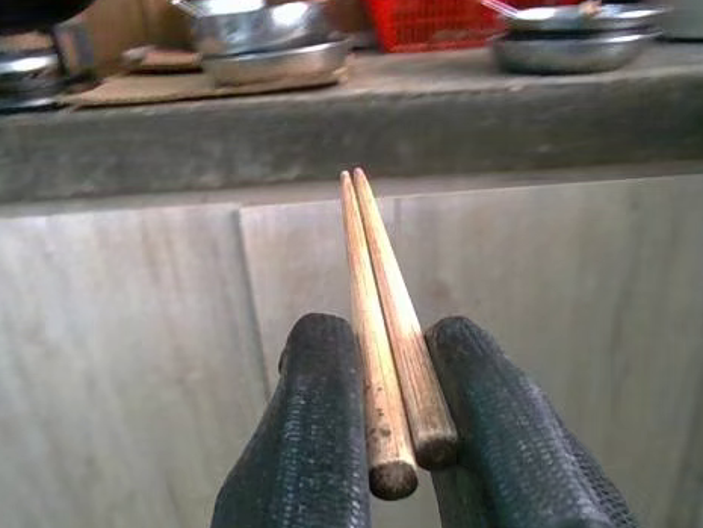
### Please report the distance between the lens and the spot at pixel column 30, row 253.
approximately 0.632 m

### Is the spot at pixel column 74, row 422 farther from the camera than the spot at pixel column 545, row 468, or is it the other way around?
the spot at pixel column 74, row 422

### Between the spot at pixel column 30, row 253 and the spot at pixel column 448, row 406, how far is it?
approximately 0.651 m

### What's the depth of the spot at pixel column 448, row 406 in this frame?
approximately 0.082 m

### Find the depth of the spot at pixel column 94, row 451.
approximately 0.750 m

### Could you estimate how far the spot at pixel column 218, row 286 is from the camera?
approximately 0.633 m

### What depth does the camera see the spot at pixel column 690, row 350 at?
approximately 0.647 m

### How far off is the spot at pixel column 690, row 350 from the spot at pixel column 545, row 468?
approximately 0.677 m

